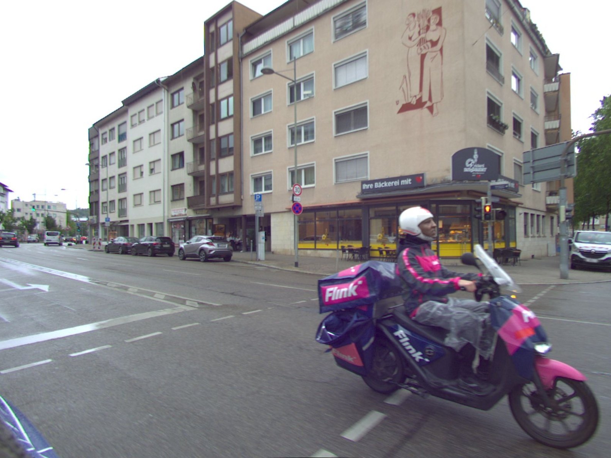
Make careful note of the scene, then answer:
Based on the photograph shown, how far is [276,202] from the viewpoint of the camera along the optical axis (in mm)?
26408

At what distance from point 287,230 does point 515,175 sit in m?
15.0

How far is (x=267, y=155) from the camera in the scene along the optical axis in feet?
88.8

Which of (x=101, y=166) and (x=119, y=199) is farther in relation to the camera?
(x=101, y=166)

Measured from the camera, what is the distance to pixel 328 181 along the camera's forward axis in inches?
909

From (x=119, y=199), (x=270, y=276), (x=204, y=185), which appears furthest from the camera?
(x=119, y=199)

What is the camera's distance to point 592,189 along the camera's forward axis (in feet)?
238

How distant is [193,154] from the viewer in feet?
113

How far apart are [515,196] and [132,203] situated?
38.1m

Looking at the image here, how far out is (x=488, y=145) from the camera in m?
19.7

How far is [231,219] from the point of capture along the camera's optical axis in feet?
110

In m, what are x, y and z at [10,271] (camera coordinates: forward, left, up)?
(15.84, 12.01, -1.68)

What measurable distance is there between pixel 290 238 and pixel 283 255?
4.16 feet

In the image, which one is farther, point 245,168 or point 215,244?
point 245,168

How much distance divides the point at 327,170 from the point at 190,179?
16.4 metres

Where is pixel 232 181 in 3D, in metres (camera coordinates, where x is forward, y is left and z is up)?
(30.43, 5.81, 3.69)

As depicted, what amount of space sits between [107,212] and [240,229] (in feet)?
59.8

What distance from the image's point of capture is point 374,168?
20.8 metres

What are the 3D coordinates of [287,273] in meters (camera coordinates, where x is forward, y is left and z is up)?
(15.91, 0.76, -1.81)

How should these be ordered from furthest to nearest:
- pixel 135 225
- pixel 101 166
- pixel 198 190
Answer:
pixel 101 166 → pixel 135 225 → pixel 198 190

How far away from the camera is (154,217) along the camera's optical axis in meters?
39.3

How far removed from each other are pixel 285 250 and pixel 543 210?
64.3 feet

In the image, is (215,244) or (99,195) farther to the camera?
(99,195)
